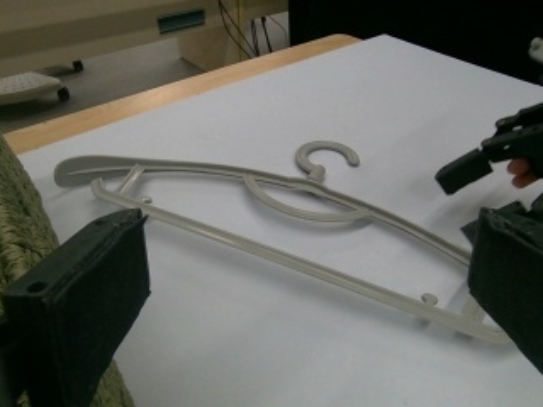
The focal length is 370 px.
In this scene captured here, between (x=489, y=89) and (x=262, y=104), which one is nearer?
(x=262, y=104)

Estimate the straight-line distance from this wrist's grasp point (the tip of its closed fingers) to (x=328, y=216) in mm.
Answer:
193

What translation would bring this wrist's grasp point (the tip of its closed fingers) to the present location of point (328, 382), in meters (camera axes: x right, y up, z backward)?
(0.024, -0.098, -0.102)

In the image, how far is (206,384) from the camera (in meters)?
0.214

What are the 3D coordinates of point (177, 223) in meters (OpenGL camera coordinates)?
(-0.074, -0.015, -0.288)

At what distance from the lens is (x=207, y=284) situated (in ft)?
0.871

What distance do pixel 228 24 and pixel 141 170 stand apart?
1.459 metres

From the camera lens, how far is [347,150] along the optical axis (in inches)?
15.27

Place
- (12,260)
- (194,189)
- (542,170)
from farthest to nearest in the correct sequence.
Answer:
(194,189)
(542,170)
(12,260)

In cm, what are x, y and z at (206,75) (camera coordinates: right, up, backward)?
(-10.0, 19.6, -56.2)

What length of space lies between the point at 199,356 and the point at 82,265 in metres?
0.178

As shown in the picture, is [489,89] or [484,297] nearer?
[484,297]

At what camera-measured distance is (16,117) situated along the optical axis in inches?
61.76

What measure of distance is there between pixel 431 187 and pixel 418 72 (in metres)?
0.276

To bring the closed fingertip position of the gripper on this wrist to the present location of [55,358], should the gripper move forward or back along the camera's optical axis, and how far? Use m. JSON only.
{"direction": "back", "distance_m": 0.053}

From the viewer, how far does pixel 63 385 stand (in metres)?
0.062

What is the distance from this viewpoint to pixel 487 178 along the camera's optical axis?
0.360 m

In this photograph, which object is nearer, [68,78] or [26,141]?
[26,141]

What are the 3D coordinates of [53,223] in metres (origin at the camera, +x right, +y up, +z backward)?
(-0.184, -0.016, -0.308)

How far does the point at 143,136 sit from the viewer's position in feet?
1.340

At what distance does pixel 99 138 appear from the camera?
1.324ft

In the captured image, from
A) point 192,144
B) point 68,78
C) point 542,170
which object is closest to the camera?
point 542,170

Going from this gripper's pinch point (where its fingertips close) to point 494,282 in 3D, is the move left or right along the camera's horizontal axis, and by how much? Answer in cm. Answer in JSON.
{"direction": "right", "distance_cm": 4.3}

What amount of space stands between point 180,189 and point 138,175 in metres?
0.041

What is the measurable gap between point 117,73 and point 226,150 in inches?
70.47

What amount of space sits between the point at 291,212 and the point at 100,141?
0.775 feet

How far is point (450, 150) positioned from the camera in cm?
39.5
